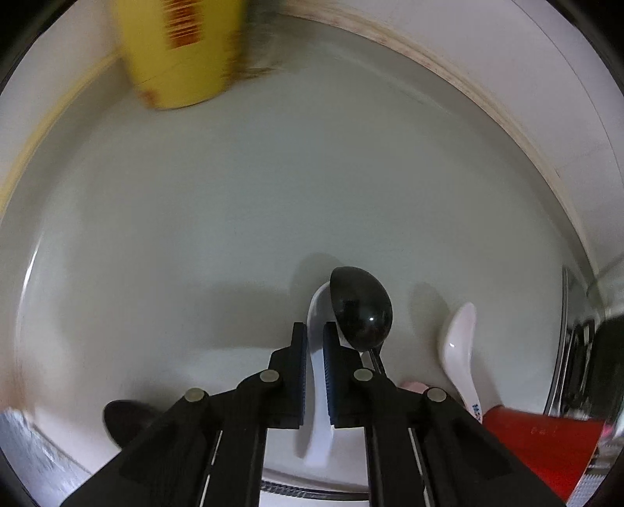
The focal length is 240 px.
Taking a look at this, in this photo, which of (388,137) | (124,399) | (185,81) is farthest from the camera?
(388,137)

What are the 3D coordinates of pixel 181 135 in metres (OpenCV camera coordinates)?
(-0.081, -0.084, 0.119)

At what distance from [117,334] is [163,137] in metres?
0.121

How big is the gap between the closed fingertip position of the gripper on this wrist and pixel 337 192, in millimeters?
80

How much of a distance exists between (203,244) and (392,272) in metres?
0.104

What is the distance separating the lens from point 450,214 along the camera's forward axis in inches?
6.05

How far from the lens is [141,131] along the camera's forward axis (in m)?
0.113

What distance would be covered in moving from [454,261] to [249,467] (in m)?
0.165

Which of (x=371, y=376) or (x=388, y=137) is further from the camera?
(x=388, y=137)

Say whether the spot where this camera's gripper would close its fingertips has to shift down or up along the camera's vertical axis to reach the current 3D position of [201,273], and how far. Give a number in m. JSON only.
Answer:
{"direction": "up", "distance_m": 0.032}

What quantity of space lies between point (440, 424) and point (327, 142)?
6.19 inches

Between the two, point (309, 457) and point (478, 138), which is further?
point (478, 138)

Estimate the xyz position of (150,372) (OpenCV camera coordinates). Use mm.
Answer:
(-81, 53, 93)

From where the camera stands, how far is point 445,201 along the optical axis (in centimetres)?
15.5

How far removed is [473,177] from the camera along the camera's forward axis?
17.2 centimetres

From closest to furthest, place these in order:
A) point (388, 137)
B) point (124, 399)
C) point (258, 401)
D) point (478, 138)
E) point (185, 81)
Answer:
point (258, 401), point (124, 399), point (185, 81), point (388, 137), point (478, 138)

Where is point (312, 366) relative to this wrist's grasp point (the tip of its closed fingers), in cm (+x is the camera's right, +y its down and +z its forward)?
(0.2, 1.6, -1.5)

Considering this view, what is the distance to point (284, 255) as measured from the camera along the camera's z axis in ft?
0.394

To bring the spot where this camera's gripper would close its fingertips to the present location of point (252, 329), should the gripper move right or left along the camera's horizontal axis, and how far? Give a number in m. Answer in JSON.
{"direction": "left", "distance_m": 0.027}

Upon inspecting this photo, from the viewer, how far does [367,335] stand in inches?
3.92

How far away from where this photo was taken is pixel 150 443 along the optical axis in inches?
1.63

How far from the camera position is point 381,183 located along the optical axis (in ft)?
0.468

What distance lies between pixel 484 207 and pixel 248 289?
8.05 inches

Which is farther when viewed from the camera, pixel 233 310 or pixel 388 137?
pixel 388 137

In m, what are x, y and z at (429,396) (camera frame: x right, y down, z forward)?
(0.038, 0.041, 0.062)

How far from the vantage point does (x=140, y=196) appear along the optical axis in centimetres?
10.7

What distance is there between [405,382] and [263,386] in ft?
0.304
